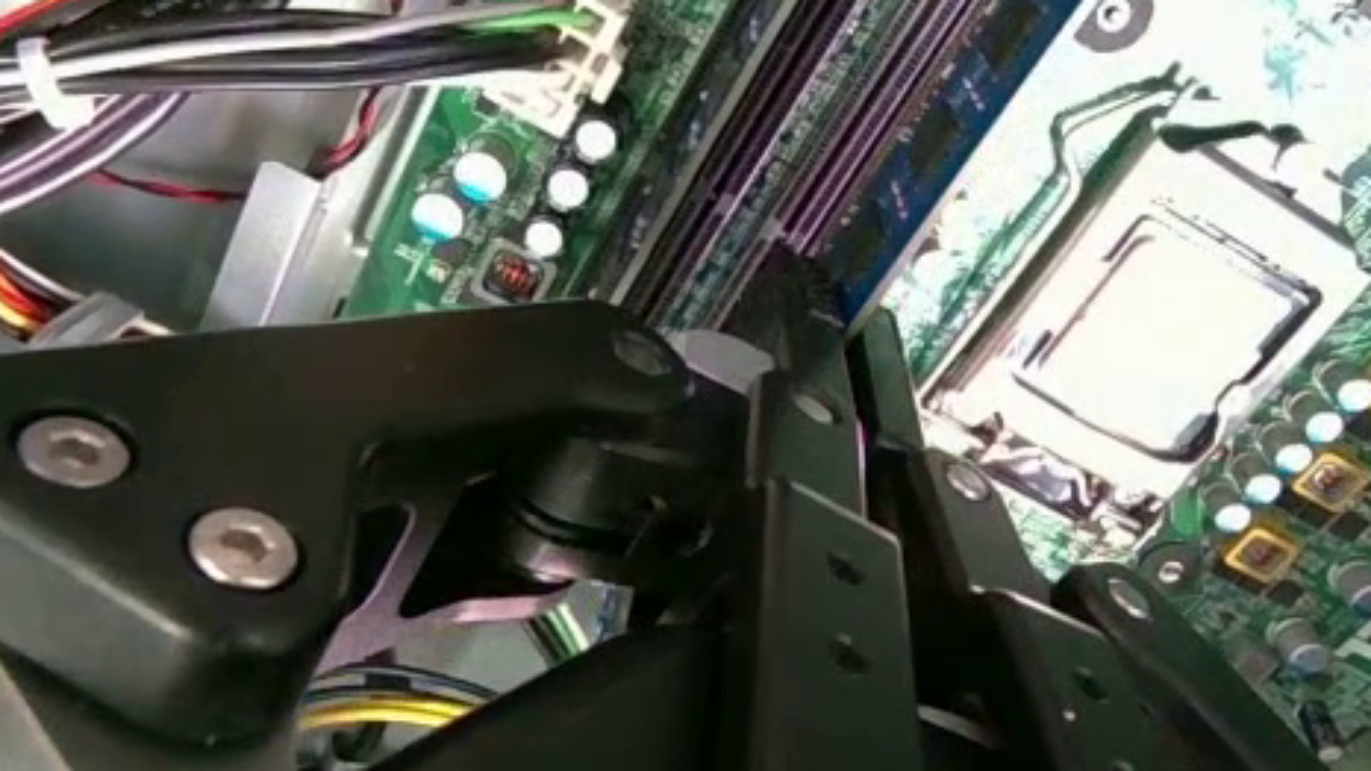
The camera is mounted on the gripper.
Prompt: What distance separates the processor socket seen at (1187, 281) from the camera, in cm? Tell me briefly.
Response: The camera sees the processor socket seen at (1187, 281) at a depth of 18.4 cm.

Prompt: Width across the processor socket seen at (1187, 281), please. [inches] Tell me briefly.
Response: To fit around the processor socket seen at (1187, 281), the fingers should spread 2.2 in.

